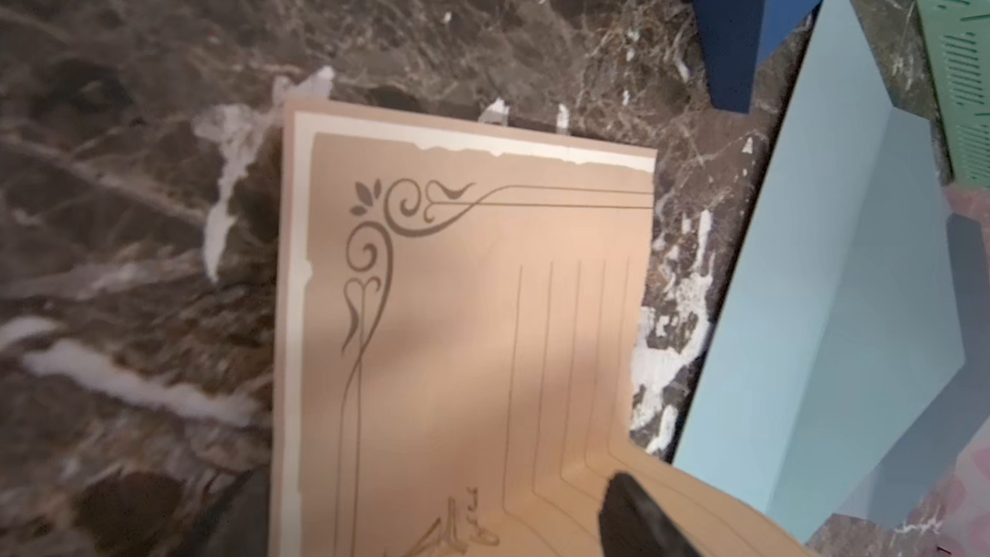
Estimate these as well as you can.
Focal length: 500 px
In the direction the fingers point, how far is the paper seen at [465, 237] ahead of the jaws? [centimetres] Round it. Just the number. 4
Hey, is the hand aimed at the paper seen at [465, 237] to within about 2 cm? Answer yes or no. no
